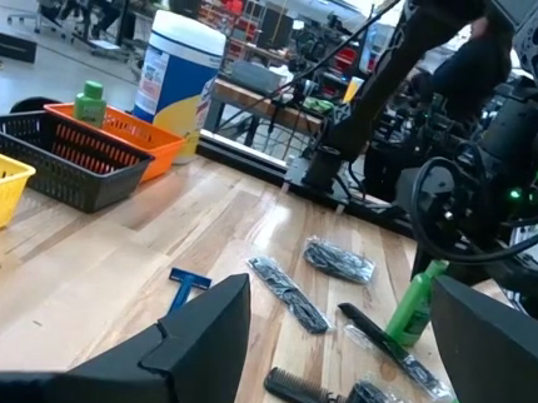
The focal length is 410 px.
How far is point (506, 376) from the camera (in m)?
0.072
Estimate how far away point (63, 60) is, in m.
4.038
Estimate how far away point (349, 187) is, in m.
0.827
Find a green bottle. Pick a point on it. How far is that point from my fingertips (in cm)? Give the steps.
Where the fingertips would meet: at (341, 300), depth ≈ 11.0 cm
Green bottle: at (91, 104), depth ≈ 52.3 cm
Ahead = object depth - fingertip depth = 52.3 - 11.0 = 41.3 cm
Right of the fingertips ≈ -28.5 cm
Down from the fingertips ≈ -18.1 cm
Distance = sqrt(ahead^2 + right^2 + down^2) = sqrt(41.3^2 + (-28.5)^2 + (-18.1)^2) = 53.3 cm
